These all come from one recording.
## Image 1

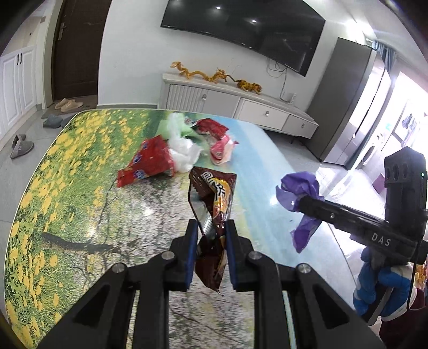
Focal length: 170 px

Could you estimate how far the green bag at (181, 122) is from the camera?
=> 305 mm or so.
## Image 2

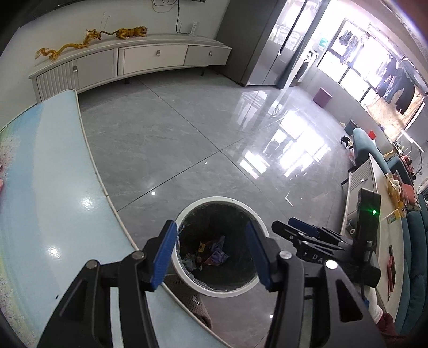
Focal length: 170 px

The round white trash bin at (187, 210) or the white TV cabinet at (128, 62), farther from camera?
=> Farther: the white TV cabinet
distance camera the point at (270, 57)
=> It's roughly 1371 mm from the lens.
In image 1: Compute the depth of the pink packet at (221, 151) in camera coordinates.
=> 308 mm, roughly.
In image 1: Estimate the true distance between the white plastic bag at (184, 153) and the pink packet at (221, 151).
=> About 70 mm apart.
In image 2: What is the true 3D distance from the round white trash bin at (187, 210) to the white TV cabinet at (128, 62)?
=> The distance is about 1157 mm.
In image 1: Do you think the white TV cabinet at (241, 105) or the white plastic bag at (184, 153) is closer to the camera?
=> The white plastic bag, by the look of it.
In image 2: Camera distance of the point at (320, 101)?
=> It's roughly 2600 mm from the lens.
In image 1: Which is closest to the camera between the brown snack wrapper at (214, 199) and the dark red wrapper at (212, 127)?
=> The brown snack wrapper is nearer the lens.
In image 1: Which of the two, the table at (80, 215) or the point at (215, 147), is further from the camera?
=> Farther: the point at (215, 147)
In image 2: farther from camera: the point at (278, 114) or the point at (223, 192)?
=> It would be the point at (278, 114).
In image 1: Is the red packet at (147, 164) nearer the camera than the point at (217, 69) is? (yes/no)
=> yes
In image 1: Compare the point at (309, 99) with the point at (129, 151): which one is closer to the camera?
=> The point at (129, 151), it seems.
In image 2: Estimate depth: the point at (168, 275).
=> Around 475 mm.
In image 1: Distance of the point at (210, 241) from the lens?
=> That's 109 mm.
